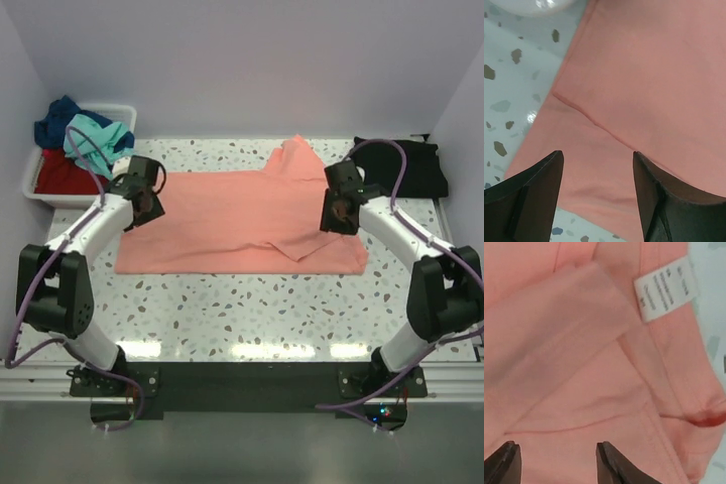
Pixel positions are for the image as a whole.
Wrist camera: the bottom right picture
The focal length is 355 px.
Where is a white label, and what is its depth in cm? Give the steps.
Pixel: (666, 291)
Endpoints: (639, 302), (693, 276)
Apparent size = sqrt((693 - 639)**2 + (302 - 276)**2) = 60 px
True size ~ 3.4 cm
Depth = focal length * true size / apparent size = 355 * 3.4 / 60 = 20.1 cm
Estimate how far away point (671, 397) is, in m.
0.231
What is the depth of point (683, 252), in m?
0.201
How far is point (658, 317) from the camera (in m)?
0.213
